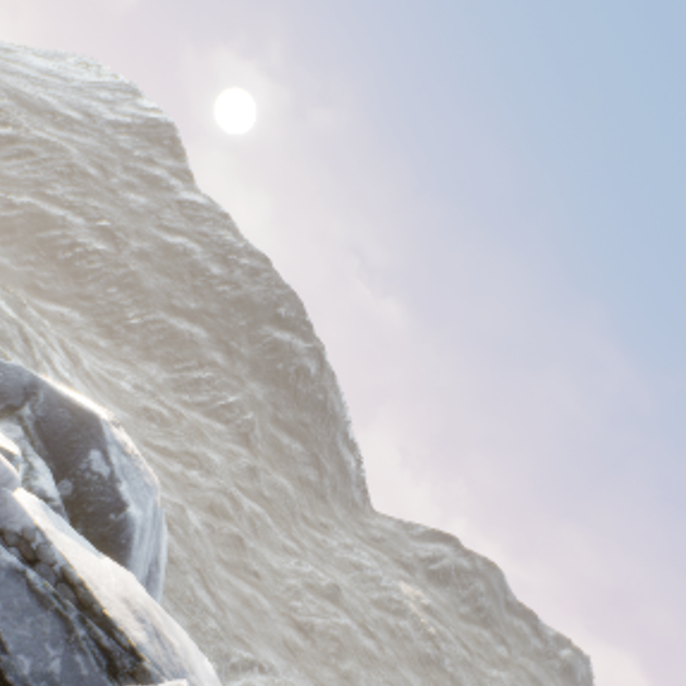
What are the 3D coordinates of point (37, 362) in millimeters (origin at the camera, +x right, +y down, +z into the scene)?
(-17626, 1372, 43485)

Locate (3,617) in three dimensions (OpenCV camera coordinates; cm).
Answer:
(-429, 348, 902)

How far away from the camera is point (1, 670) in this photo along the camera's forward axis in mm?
8828

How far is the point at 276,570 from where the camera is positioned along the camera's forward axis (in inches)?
2457

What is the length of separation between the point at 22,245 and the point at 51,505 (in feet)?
227

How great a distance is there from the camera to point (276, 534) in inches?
2810

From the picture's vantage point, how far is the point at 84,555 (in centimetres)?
1574

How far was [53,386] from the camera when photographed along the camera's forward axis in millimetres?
21527

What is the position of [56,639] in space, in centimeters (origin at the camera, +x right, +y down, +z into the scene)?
(-375, 388, 932)

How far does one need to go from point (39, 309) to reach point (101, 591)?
6466 cm

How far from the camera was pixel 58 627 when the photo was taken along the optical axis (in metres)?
9.41

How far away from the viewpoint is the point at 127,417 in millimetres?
62743

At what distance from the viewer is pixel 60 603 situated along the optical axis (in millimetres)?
9540

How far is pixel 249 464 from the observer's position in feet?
254
